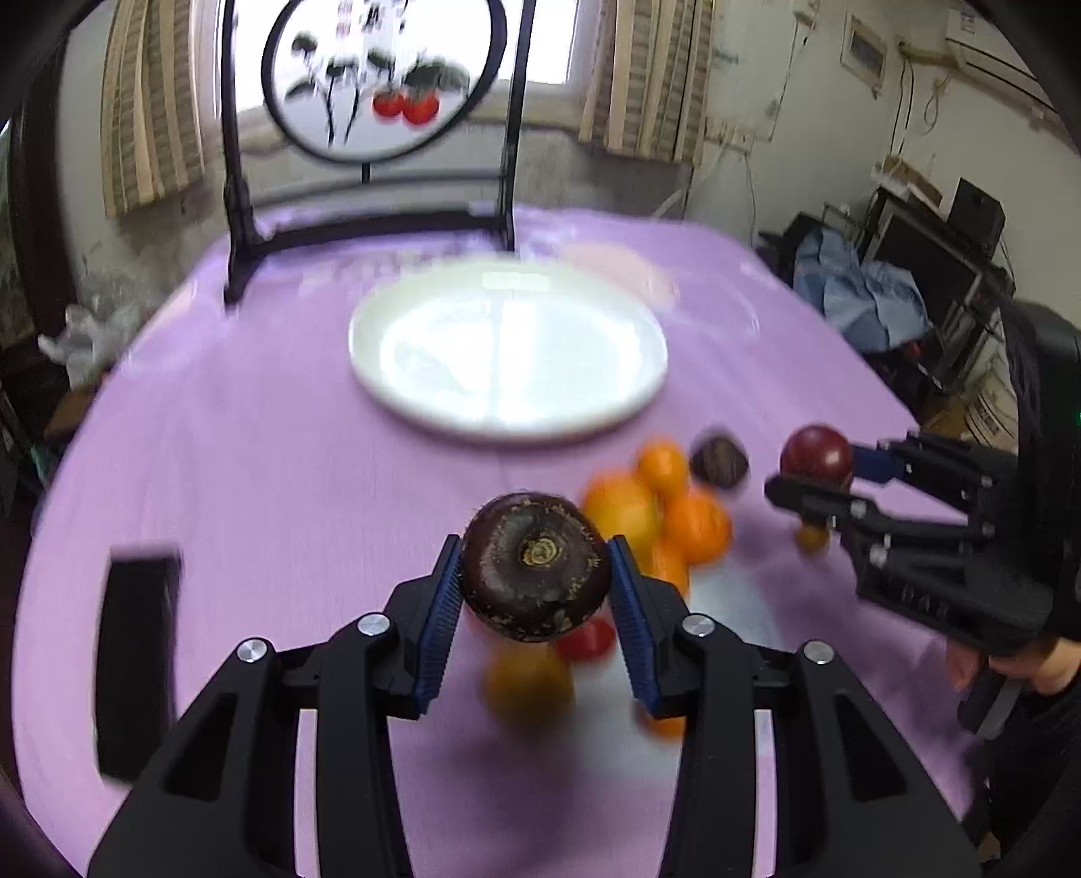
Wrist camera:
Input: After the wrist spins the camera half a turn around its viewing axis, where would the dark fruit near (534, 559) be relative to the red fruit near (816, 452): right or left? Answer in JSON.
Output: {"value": "right"}
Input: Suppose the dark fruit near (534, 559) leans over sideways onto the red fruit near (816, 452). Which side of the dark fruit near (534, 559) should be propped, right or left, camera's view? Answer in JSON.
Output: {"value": "right"}
